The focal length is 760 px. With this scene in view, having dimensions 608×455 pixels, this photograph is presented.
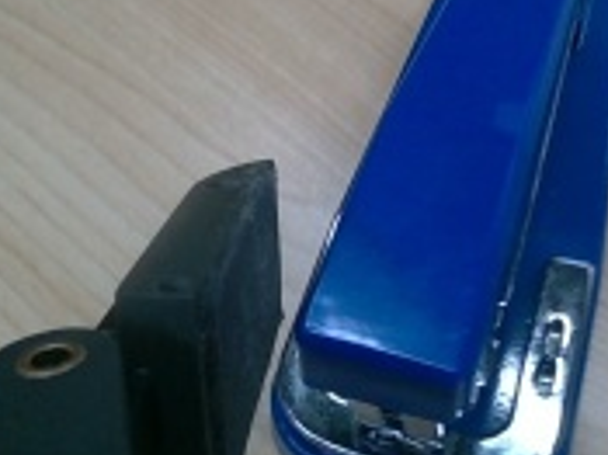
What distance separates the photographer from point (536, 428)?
0.131m

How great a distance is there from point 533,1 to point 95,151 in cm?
11.4

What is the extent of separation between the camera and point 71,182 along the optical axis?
193 millimetres

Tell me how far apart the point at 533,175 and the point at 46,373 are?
0.077m

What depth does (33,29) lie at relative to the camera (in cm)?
22.1

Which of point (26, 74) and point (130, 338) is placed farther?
point (26, 74)

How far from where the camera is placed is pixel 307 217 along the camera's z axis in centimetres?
17.6

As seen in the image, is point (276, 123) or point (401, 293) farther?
point (276, 123)

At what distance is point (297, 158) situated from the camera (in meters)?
0.184

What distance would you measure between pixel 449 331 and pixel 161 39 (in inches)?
5.64

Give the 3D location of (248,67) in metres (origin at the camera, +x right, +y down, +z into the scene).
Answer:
(-0.014, -0.042, 0.200)

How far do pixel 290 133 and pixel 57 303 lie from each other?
65 millimetres

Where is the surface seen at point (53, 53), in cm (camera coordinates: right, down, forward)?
(-6.7, -4.8, 21.5)

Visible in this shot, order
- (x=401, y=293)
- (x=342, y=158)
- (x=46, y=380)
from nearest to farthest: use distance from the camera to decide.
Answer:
(x=46, y=380), (x=401, y=293), (x=342, y=158)

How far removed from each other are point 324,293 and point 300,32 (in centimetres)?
11.8

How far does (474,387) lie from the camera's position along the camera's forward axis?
0.319 feet

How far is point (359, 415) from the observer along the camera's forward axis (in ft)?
0.450

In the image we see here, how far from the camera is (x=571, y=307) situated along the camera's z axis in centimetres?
13.9

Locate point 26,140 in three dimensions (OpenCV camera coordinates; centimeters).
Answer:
(-6.9, -2.2, 20.2)

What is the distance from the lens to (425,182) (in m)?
0.108

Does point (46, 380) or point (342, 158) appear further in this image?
point (342, 158)

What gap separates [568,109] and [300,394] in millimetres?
83

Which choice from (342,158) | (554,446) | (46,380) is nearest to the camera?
(46,380)
